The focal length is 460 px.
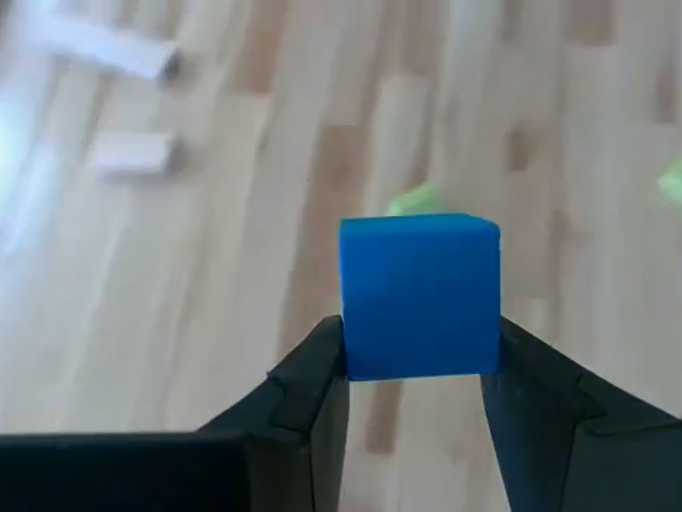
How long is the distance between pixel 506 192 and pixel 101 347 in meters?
0.300

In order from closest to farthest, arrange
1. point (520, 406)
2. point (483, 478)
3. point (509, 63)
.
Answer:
point (520, 406), point (483, 478), point (509, 63)

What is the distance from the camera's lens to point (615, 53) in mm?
341

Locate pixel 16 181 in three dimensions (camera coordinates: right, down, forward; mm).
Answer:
(-246, -57, 364)

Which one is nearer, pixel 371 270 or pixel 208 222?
pixel 371 270

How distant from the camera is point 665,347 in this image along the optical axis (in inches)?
11.03

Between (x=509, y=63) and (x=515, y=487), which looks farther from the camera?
(x=509, y=63)

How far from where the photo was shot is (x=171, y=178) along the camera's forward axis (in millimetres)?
352

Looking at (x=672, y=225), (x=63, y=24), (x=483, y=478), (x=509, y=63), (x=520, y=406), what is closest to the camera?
(x=520, y=406)

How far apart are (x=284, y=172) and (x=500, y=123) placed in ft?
0.539

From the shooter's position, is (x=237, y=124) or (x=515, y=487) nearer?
(x=515, y=487)

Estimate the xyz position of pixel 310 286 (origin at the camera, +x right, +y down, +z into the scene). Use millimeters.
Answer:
(-20, 21, 318)

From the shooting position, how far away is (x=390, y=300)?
3.43 inches

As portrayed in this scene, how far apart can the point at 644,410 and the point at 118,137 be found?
38.9 centimetres

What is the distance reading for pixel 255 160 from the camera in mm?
349

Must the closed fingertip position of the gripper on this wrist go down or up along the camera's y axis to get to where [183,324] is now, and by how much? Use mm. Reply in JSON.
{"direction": "down", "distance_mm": 27}

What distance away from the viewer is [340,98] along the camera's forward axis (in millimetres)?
355

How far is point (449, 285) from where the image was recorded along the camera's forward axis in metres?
0.086

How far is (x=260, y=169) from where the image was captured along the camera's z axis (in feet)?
1.134

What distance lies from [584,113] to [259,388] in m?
0.347

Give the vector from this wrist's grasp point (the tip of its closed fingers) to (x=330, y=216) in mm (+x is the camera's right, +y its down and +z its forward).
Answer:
(-24, -48, 222)

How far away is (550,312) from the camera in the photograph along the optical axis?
11.60 inches

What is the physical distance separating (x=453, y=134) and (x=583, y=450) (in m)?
0.307

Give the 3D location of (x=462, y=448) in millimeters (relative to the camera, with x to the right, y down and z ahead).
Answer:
(75, 119, 279)

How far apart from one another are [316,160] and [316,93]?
0.057 m

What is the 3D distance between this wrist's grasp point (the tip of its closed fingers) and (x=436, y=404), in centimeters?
19.8

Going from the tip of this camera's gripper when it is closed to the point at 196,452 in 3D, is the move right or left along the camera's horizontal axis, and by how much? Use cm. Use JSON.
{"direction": "left", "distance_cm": 2.8}
